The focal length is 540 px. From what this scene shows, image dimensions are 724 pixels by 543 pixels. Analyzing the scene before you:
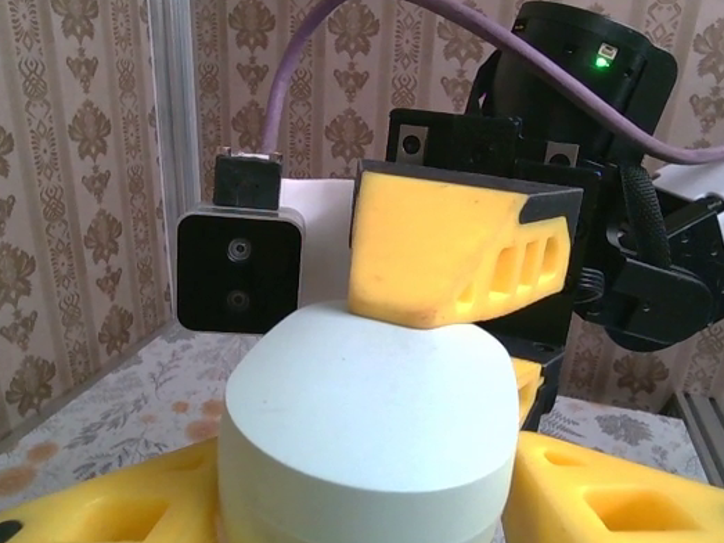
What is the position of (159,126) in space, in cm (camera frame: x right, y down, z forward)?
(-28.9, -20.7, 76.5)

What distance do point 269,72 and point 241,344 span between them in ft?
1.243

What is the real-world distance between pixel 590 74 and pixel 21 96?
22.52 inches

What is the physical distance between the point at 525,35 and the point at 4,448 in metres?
0.625

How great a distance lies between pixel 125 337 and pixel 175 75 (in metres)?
0.376

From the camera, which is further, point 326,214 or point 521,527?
point 326,214

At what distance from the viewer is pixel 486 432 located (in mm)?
67

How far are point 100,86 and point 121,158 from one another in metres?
0.094

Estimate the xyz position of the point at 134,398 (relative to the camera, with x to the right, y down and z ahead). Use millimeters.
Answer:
(-271, 151, 646)

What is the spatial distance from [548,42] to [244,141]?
2.036ft

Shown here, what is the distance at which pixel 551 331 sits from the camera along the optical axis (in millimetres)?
157

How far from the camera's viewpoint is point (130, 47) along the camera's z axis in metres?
0.687

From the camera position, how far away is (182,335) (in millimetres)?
787

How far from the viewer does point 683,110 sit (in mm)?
601

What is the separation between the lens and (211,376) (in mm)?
697

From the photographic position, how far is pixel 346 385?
0.071 metres

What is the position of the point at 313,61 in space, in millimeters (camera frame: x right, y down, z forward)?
(-64, -276, 702)

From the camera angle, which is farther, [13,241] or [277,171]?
[13,241]

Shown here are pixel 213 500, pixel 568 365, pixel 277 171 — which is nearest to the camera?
pixel 213 500

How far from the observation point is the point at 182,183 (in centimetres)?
80.1

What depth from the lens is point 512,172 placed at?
0.155 meters

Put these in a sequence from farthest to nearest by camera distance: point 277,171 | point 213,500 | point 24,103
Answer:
1. point 24,103
2. point 277,171
3. point 213,500

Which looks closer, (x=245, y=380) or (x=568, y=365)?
(x=245, y=380)
